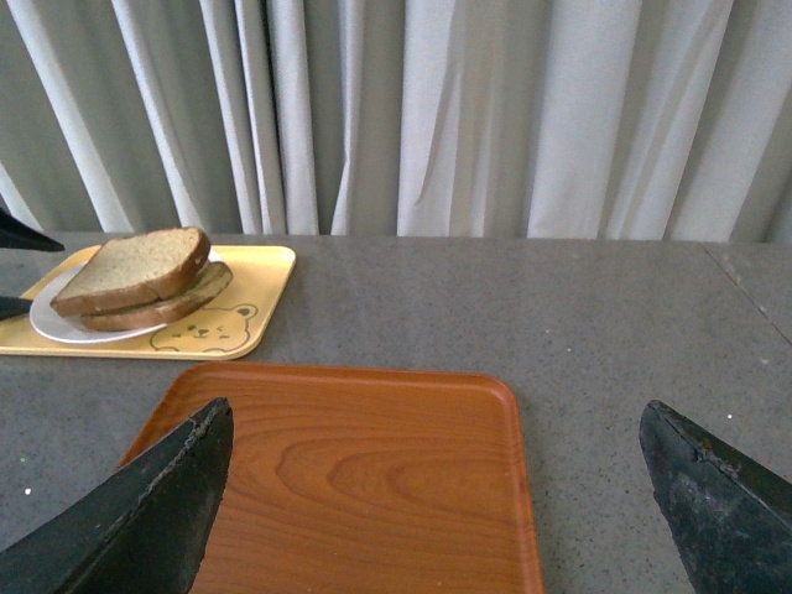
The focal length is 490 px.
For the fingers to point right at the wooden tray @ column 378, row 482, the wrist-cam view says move down.
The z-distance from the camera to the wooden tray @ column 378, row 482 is 0.368 m.
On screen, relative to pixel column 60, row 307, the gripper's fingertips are lower.
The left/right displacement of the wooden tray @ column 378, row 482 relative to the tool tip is 0.022 m to the left.
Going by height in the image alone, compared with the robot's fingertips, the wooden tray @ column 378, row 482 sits lower.
